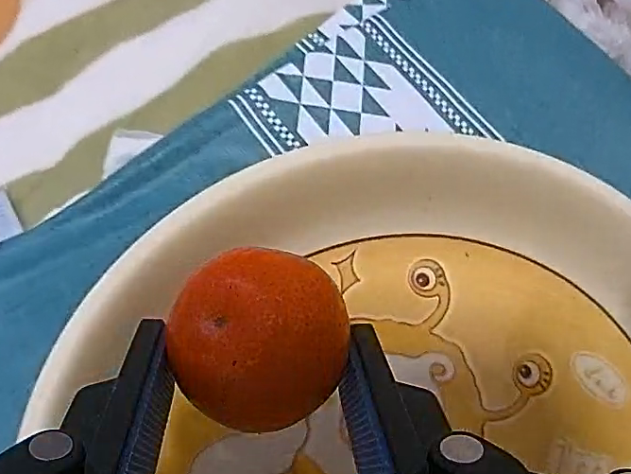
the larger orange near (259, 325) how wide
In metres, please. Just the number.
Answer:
0.033
